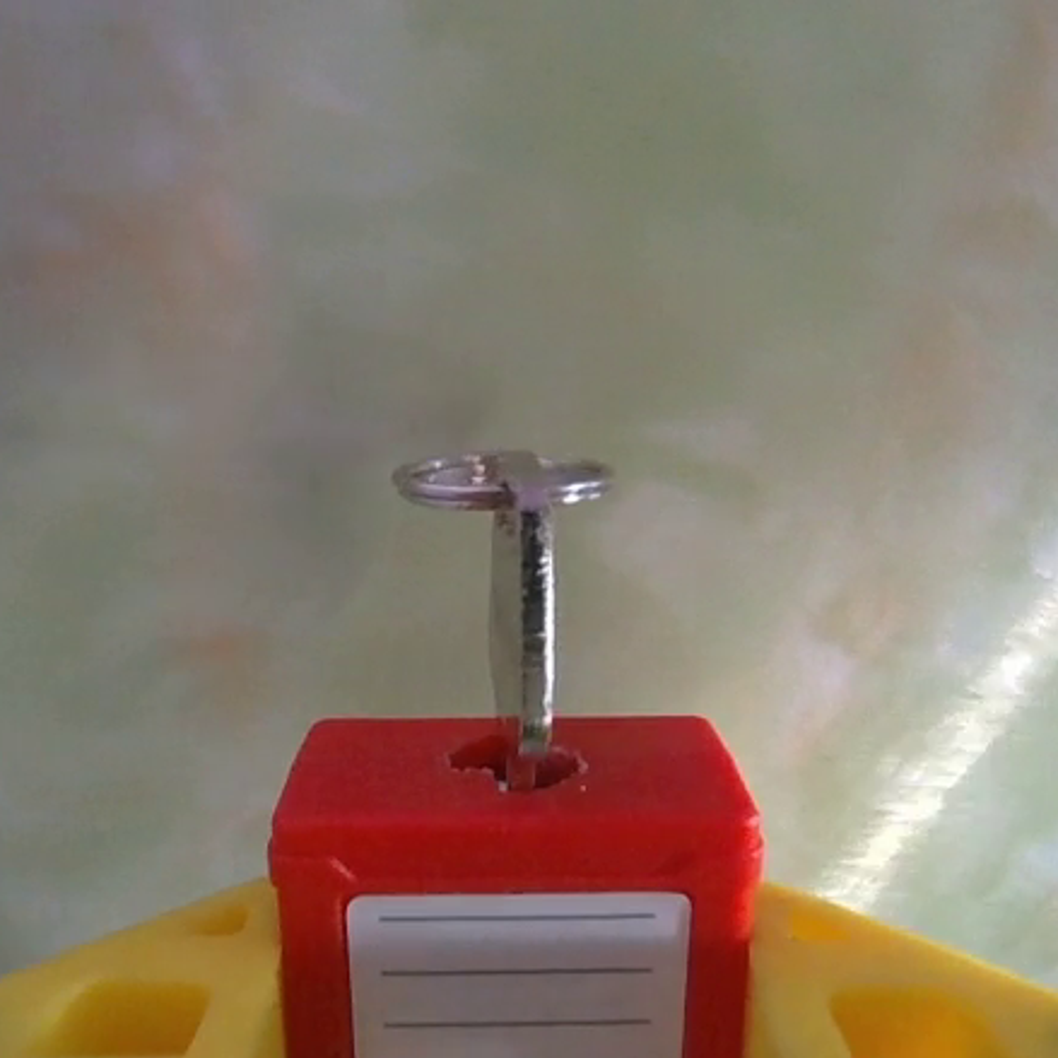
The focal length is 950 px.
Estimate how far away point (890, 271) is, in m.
0.111
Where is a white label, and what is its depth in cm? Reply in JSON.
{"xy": [516, 1018], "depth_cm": 7.3}
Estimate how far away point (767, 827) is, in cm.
12.0
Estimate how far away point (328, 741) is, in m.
0.083
